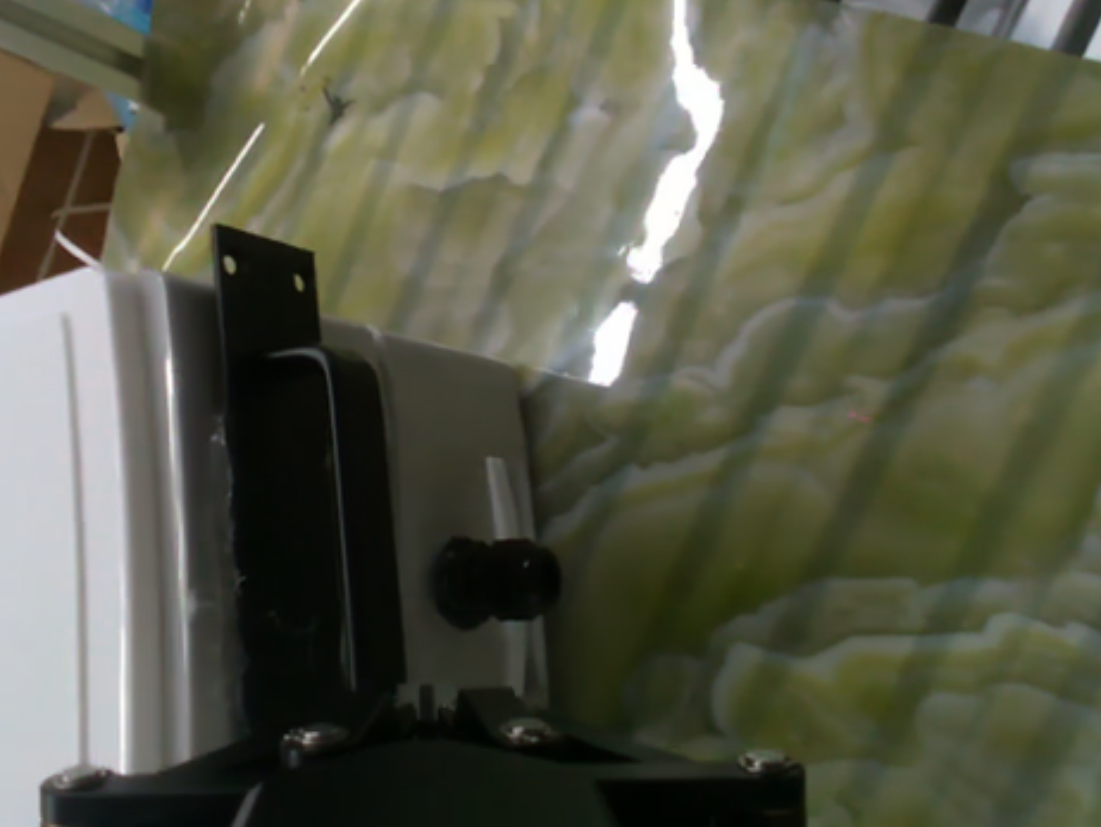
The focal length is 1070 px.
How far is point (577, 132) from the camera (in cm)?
42.2
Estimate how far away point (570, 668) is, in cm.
40.2
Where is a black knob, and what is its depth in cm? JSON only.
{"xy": [496, 575], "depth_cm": 33.1}
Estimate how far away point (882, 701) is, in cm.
34.2
